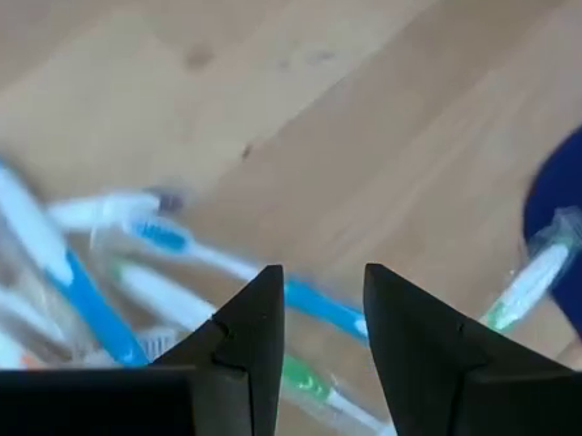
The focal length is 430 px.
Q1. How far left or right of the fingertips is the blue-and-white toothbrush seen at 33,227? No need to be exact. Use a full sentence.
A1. In the left-right direction, the blue-and-white toothbrush seen at 33,227 is displaced from the claw by 0.11 meters to the left.

